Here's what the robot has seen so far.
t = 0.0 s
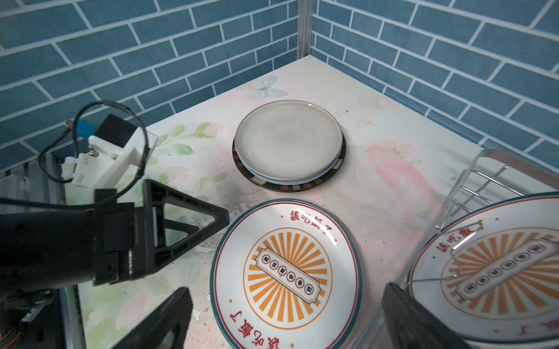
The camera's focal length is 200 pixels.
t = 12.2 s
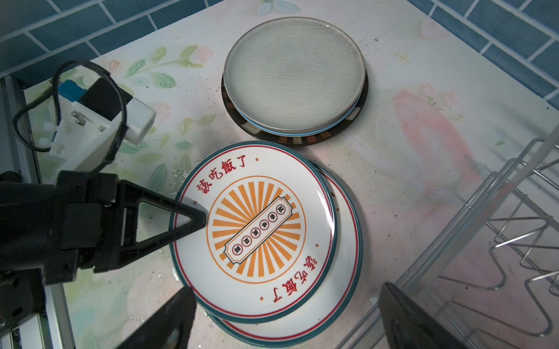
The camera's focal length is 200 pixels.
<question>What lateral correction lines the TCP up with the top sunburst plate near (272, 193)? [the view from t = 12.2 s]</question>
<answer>11 millimeters left</answer>
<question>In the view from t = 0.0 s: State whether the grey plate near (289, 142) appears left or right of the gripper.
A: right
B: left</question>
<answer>A</answer>
